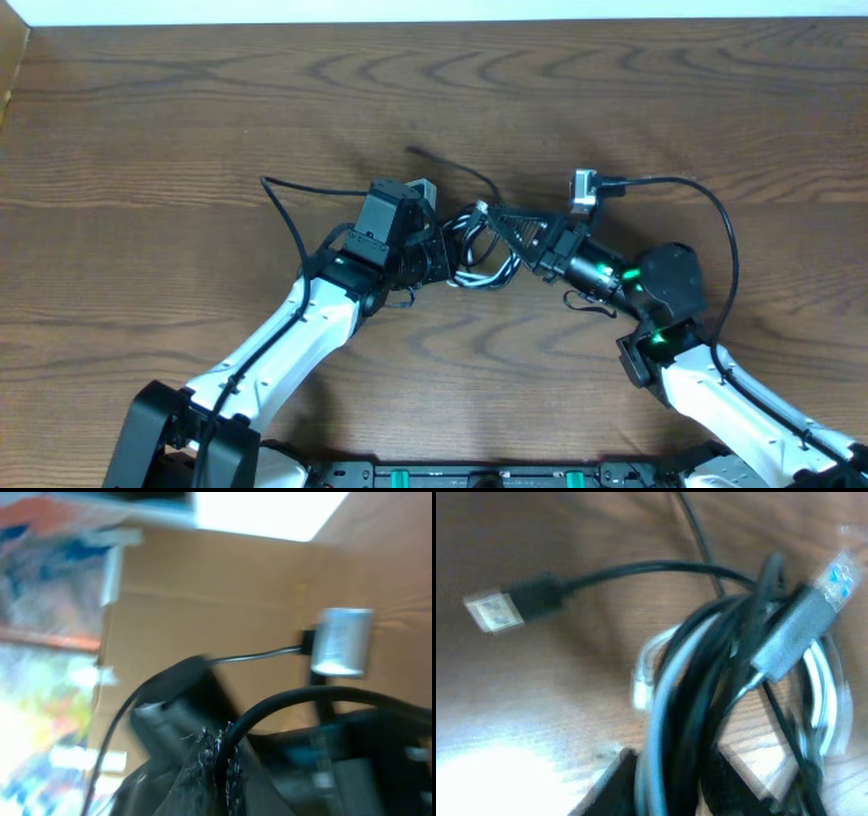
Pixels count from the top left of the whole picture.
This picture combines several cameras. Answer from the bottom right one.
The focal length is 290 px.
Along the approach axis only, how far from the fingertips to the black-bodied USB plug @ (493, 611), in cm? 6.5
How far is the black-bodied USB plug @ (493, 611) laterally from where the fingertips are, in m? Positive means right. -0.086
